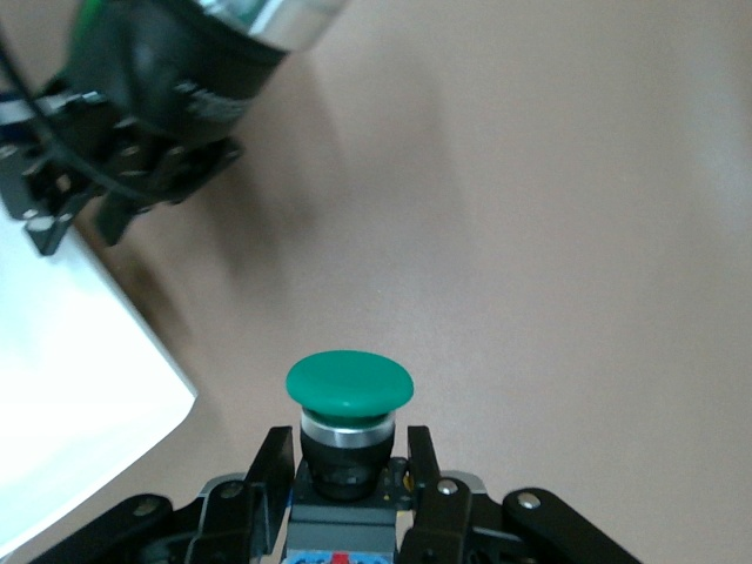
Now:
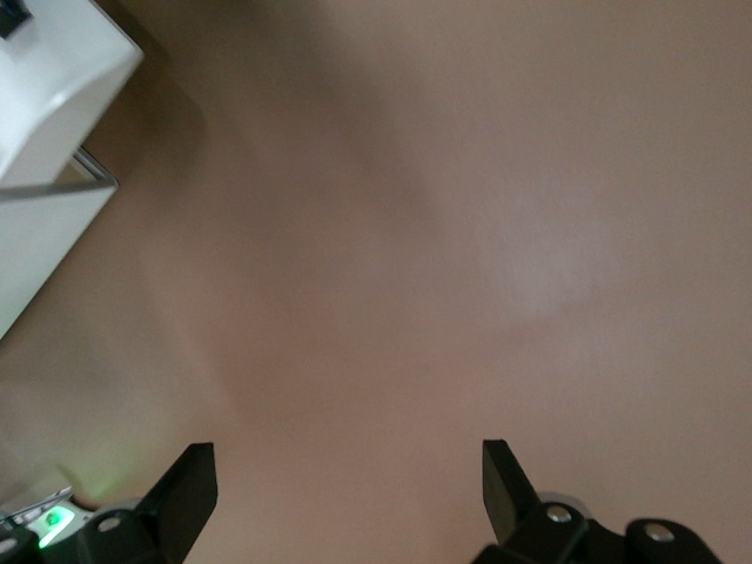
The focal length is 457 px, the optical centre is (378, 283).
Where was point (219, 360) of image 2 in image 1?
out of view
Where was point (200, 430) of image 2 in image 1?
out of view
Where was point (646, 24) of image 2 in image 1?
[661, 395]
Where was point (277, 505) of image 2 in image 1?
out of view
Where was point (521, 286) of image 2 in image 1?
out of view
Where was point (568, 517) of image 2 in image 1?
on the gripper
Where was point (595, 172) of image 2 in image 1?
[603, 505]
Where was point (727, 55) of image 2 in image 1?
[711, 430]
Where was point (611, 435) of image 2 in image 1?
out of view
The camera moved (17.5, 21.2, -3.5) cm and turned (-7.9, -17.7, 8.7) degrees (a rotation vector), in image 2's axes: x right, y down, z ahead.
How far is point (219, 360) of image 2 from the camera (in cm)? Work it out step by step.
Match in image 1: out of view, so can't triangulate
Depth by eye ≈ 51.6 cm
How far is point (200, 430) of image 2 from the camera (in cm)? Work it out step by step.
Match in image 1: out of view, so can't triangulate
Depth by eye ≈ 55.0 cm
